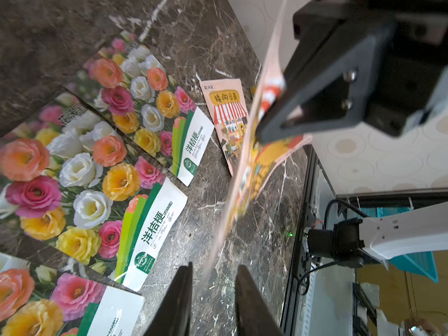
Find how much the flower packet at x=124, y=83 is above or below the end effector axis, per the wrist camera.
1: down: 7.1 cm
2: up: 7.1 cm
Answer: 2: up: 7.1 cm
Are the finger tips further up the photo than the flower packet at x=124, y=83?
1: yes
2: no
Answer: 2: no
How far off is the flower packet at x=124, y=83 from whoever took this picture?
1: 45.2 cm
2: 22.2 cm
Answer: 2: 22.2 cm
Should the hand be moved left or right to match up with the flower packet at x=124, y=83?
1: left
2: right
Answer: 1: left
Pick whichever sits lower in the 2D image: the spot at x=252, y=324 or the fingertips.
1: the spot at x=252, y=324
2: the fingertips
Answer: 1: the spot at x=252, y=324
